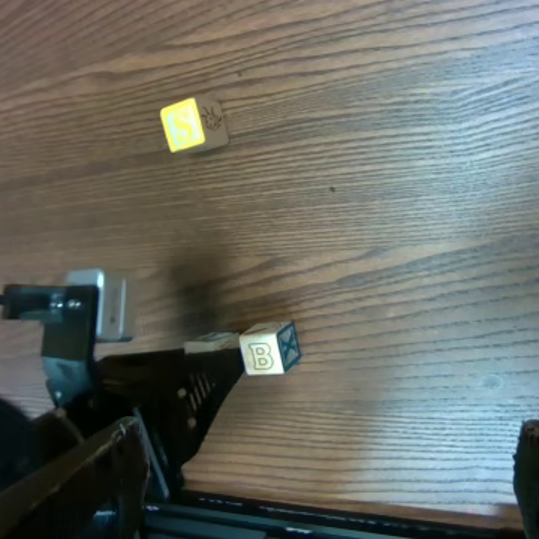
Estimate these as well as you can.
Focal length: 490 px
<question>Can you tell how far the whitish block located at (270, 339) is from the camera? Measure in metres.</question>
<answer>Roughly 0.332 m.</answer>
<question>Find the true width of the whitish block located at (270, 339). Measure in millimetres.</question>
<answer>I'd estimate 40 mm.</answer>
